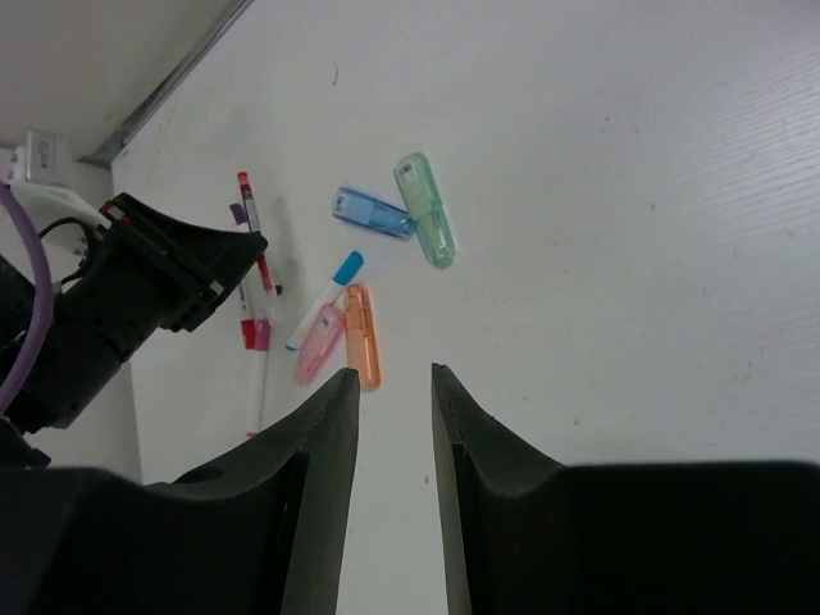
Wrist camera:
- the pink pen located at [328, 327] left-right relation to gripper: Left
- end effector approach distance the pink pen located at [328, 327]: 183 mm
